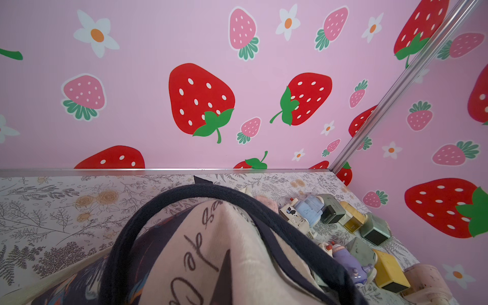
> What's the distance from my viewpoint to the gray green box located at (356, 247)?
42.1 cm
